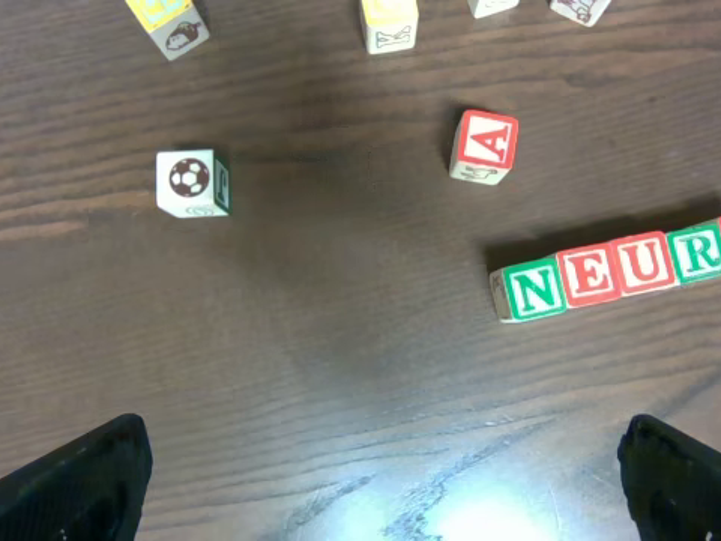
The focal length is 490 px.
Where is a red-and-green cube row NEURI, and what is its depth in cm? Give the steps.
Position in the image: (592, 275)
Edges: (630, 237), (643, 291)
Size in pixels = sqrt((643 - 630)**2 + (291 - 237)**2) = 56 px
Real size ~ 2.9 cm
Depth = focal length * real size / size in pixels = 490 * 2.9 / 56 = 25.4 cm
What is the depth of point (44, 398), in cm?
27.3
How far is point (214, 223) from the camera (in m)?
0.285
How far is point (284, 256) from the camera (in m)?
0.284
